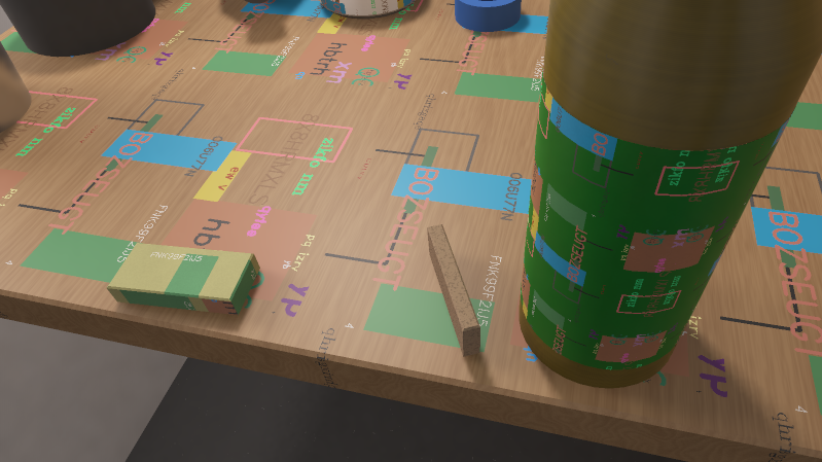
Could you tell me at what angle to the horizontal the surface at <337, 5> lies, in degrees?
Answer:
89 deg
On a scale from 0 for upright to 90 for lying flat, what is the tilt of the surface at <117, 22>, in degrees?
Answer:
0 deg
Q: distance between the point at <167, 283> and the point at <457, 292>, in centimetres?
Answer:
13.4 cm
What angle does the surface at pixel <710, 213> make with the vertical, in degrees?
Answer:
0 deg
